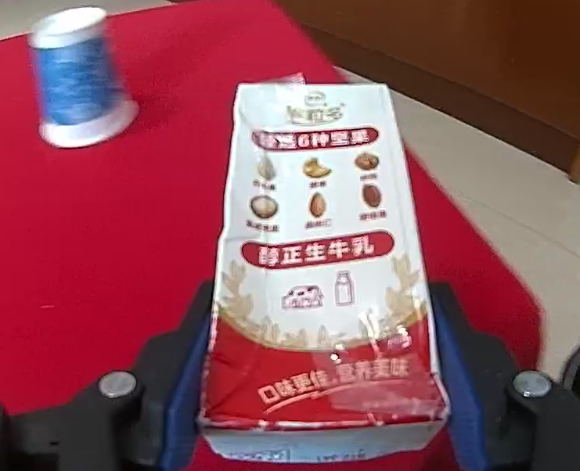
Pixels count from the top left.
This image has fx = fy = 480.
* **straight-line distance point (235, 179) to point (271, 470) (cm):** 15.7
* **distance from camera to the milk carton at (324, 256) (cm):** 11.4
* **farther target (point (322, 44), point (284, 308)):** point (322, 44)
